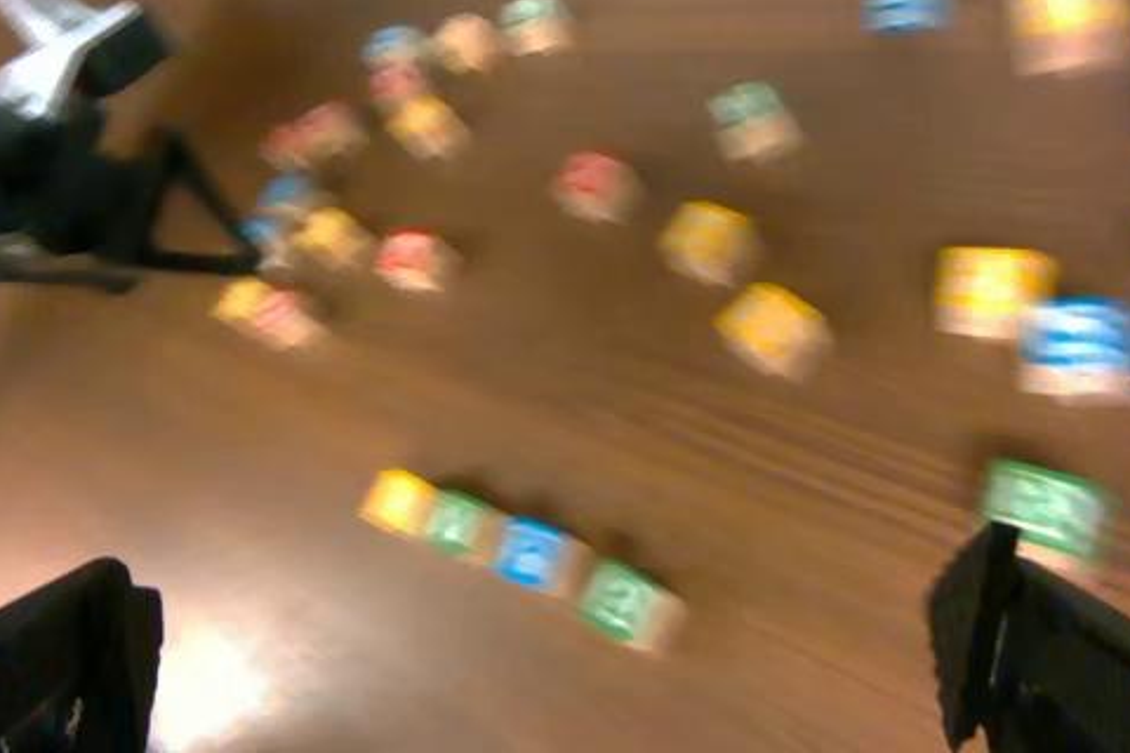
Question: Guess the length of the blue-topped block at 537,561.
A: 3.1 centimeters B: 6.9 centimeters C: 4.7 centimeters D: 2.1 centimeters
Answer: C

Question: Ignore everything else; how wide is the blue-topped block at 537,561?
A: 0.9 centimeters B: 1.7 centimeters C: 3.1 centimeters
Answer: C

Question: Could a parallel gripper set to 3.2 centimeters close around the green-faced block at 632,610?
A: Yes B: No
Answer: B

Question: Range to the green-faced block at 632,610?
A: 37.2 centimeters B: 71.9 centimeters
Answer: A

